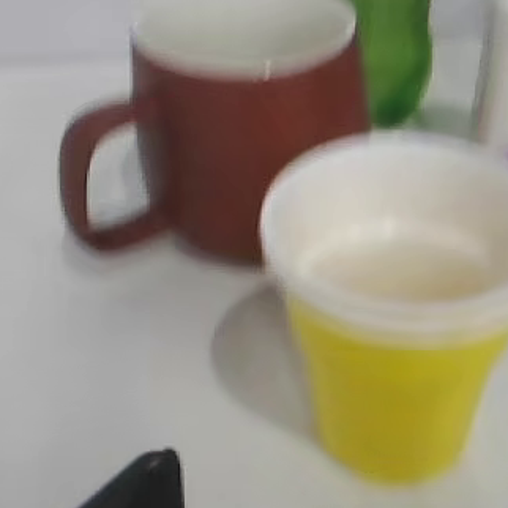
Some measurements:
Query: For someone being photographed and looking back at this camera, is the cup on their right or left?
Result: left
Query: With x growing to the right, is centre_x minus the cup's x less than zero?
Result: yes
